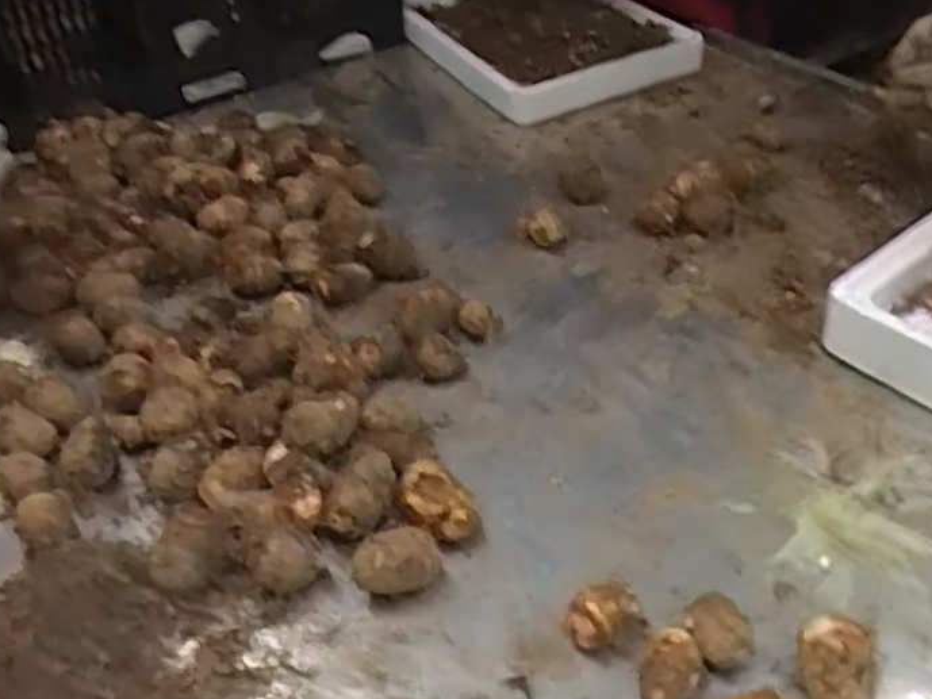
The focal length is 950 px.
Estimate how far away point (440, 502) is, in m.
0.657
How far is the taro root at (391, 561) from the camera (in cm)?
63.9
